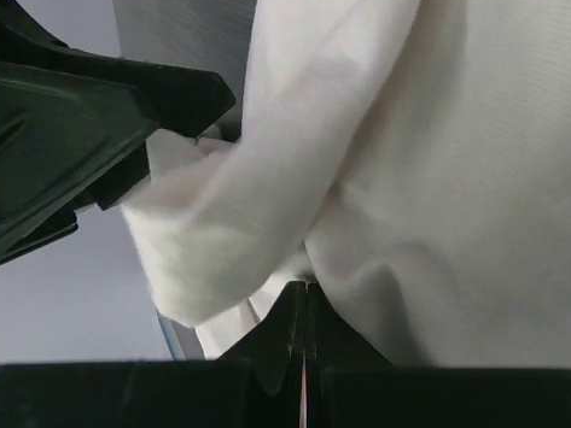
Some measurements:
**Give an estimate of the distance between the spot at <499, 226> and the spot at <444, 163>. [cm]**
1.5

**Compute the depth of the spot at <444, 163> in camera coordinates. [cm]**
8.2

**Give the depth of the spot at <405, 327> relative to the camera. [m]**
0.102

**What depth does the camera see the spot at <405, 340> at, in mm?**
103

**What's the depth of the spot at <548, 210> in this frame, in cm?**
6.5

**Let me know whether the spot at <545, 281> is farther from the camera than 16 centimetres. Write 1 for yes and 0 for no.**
0

